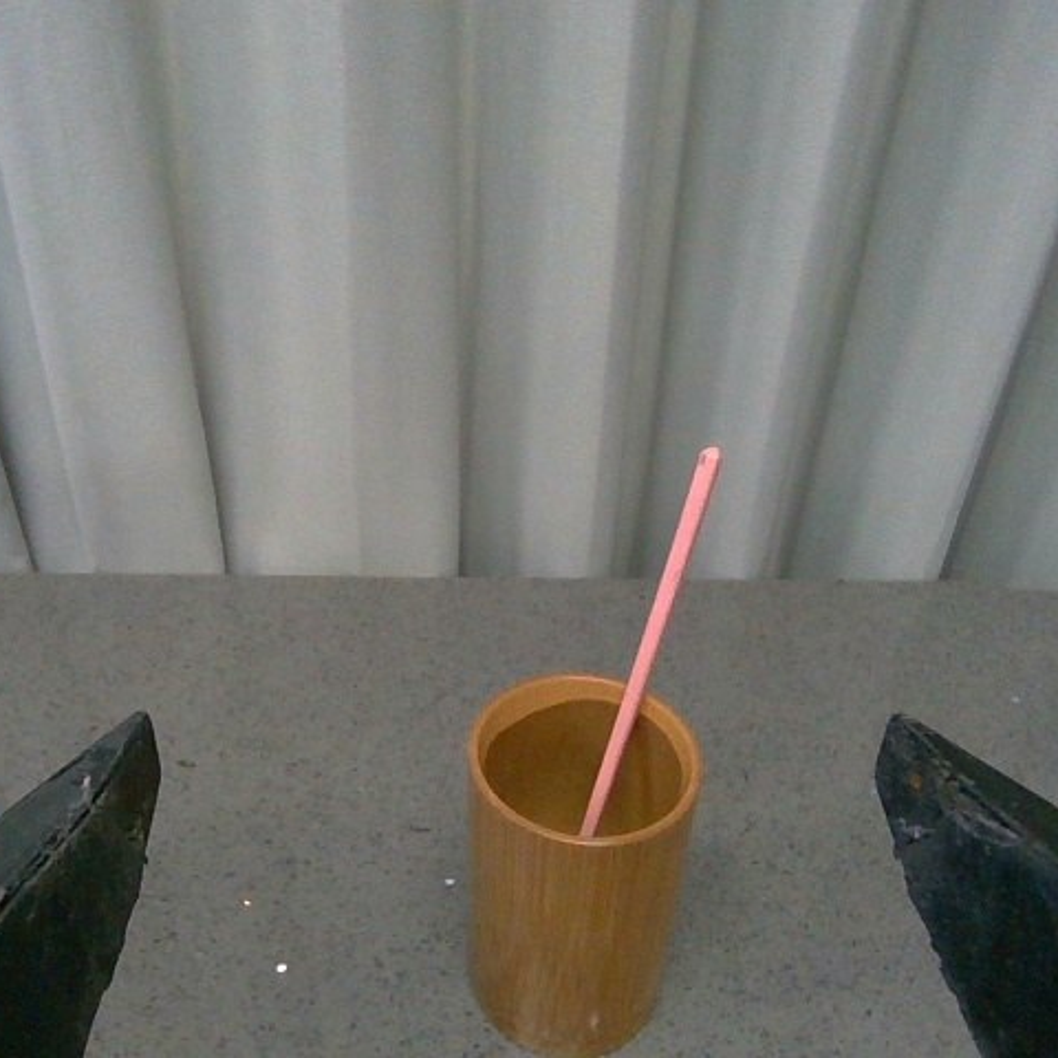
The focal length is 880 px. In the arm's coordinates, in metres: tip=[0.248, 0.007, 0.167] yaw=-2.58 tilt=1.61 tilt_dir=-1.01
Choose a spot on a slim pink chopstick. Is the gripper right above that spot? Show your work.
Slim pink chopstick: at (708, 461)
Going straight down, the gripper lands: below the picture
Offset right in the picture: about 0.079 m
Offset up in the picture: about 0.177 m
Picture right, in the arm's axes = (cos(yaw), sin(yaw)) = (cos(-2.58), sin(-2.58)) = (-0.846, -0.533)
Picture up, in the arm's axes = (-sin(yaw), cos(yaw)) = (0.533, -0.846)
Move = offset right * picture right + offset up * picture up = 0.079 * (-0.846, -0.533) + 0.177 * (0.533, -0.846) = (0.028, -0.192) m
New position = tip + move = (0.248, 0.007) + (0.028, -0.192) = (0.276, -0.185) m
Length of the move = sqrt(0.028^2 + (-0.192)^2) = 0.194 m
Lined up (within 0.02 m)? 0.194 >= 0.02, so no
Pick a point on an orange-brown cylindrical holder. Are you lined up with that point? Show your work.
Orange-brown cylindrical holder: at (571, 913)
Going straight down, the gripper lands: below the picture
Offset right in the picture: about 0.034 m
Offset up in the picture: about 0.122 m
Picture right, in the arm's axes = (cos(yaw), sin(yaw)) = (cos(-2.58), sin(-2.58)) = (-0.846, -0.533)
Picture up, in the arm's axes = (-sin(yaw), cos(yaw)) = (0.533, -0.846)
Move = offset right * picture right + offset up * picture up = 0.034 * (-0.846, -0.533) + 0.122 * (0.533, -0.846) = (0.036, -0.121) m
New position = tip + move = (0.248, 0.007) + (0.036, -0.121) = (0.284, -0.114) m
Length of the move = sqrt(0.036^2 + (-0.121)^2) = 0.126 m
Lined up (within 0.02 m)? 0.126 >= 0.02, so no
